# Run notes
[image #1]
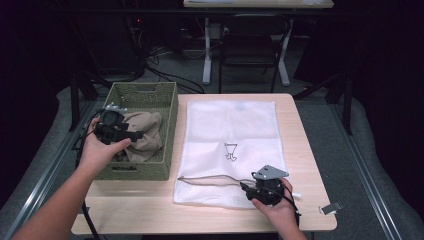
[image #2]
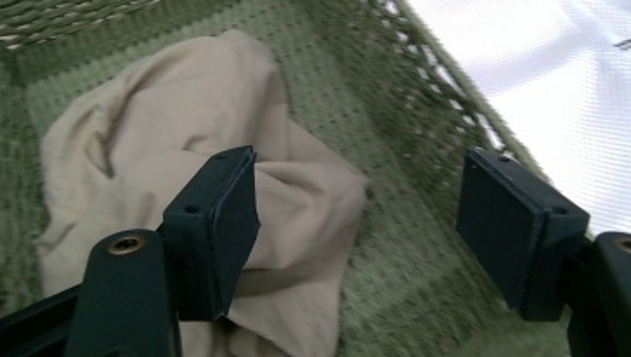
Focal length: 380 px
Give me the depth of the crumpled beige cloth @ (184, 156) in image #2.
Roughly 19.8 centimeters
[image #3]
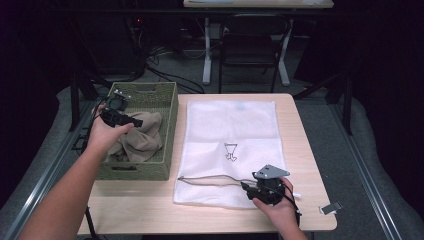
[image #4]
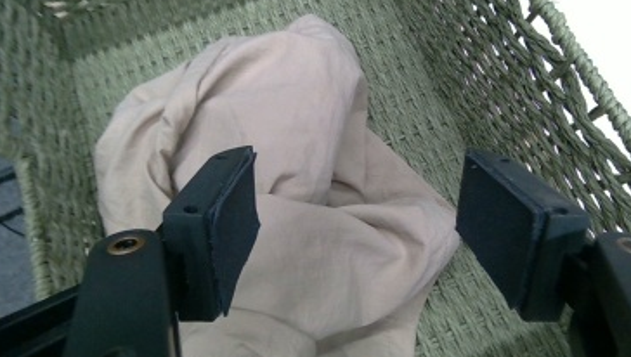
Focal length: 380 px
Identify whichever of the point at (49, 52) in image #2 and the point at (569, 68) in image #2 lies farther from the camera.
The point at (49, 52) in image #2
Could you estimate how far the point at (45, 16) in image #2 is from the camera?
Roughly 31.8 centimeters
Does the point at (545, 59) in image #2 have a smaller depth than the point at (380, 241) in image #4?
No
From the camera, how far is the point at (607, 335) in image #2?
Roughly 6.2 centimeters
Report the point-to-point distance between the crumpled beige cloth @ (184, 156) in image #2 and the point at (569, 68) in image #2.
Roughly 29.6 centimeters
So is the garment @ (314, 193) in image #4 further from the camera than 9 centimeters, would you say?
Yes
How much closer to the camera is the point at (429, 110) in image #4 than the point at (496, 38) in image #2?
5.9 centimeters
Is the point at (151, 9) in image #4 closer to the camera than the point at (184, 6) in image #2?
Yes
